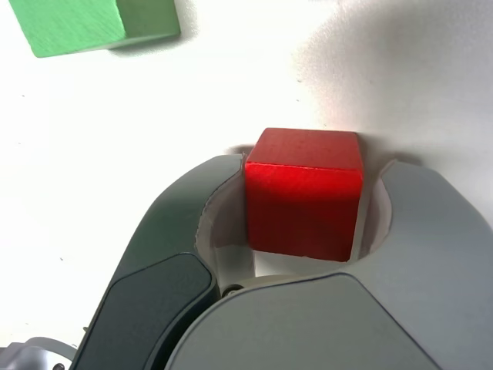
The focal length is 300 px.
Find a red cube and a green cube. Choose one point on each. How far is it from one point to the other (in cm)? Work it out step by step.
Red cube: at (303, 173), depth: about 10.1 cm
Green cube: at (57, 27), depth: about 10.0 cm
Difference across the image: about 9.7 cm
Depth difference = 10.1 - 10.0 = 0.1 cm
Straight-line distance = sqrt(difference across the image^2 + depth difference^2) = sqrt(9.7^2 + 0.1^2) = 9.7 cm
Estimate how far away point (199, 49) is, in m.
0.130
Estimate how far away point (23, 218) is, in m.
0.219
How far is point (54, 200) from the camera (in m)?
0.201
